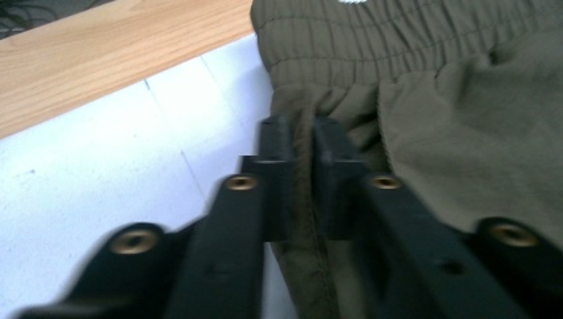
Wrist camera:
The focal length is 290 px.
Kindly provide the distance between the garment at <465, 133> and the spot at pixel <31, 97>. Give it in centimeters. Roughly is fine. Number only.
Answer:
24
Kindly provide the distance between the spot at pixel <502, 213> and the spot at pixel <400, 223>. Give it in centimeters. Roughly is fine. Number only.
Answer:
8
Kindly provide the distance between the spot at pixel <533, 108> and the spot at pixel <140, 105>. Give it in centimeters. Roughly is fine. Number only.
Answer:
19
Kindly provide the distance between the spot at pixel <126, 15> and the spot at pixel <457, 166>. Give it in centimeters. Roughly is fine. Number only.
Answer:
23
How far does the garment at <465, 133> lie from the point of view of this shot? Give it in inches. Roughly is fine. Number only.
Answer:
5
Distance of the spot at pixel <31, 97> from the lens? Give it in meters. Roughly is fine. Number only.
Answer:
0.17
